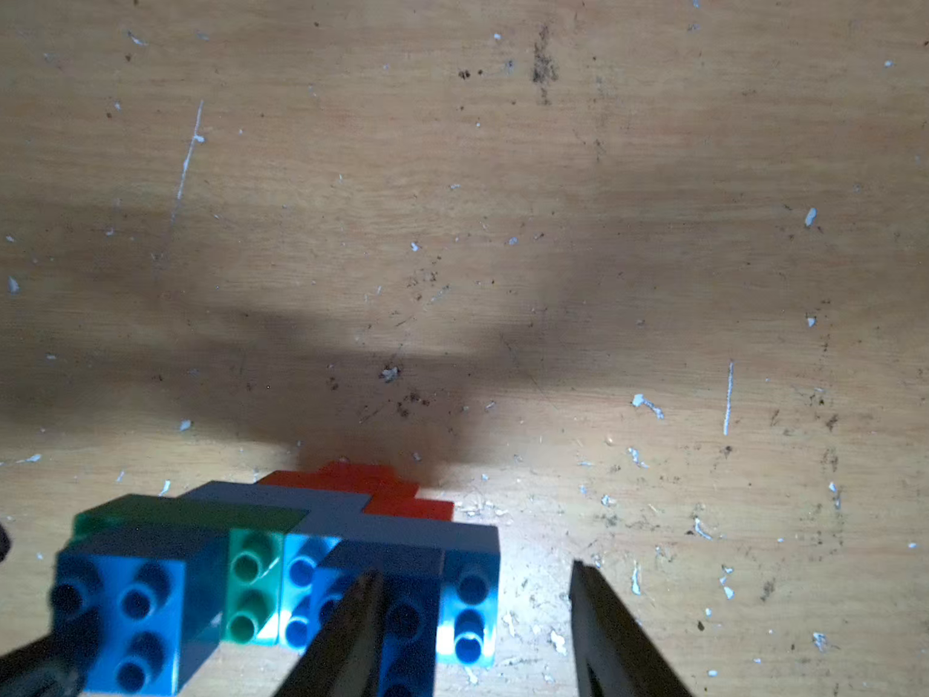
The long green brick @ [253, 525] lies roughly 2.5 in from the fingertips.
